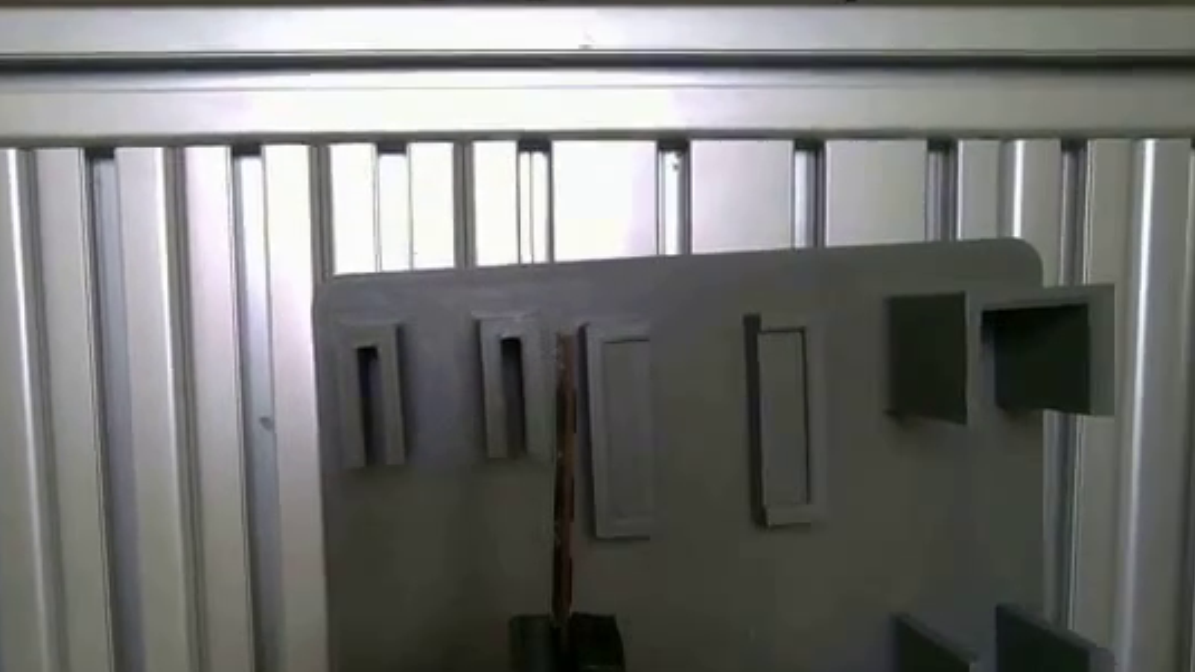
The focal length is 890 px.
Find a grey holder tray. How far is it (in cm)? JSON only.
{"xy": [809, 440], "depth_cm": 24.2}
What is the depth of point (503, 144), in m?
0.245
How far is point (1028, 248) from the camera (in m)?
0.251
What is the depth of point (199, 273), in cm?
24.4
